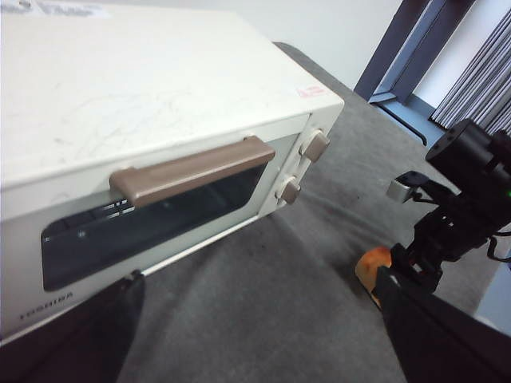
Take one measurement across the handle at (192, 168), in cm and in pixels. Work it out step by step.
Actual span: about 2.5 cm
Edge pixels: (189, 155), (197, 187)
Span in the image = sqrt((197 - 189)^2 + (187 - 155)^2) = 33 px
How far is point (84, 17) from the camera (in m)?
0.336
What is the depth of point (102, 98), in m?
0.261
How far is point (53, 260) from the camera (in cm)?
26.3
